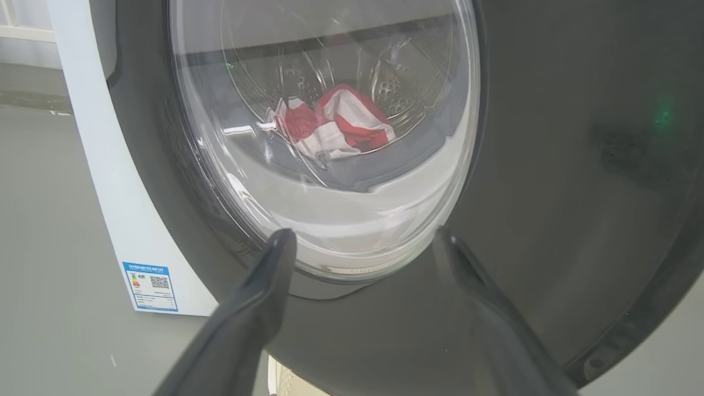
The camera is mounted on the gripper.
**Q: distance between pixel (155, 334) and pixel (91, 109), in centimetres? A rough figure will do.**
40

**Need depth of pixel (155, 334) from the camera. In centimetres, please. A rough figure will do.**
61

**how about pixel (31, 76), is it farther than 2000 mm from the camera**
No.

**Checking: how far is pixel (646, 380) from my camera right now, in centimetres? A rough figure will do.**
63

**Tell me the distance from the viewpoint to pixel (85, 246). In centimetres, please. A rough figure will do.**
73

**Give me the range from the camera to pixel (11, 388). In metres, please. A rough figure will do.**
0.51

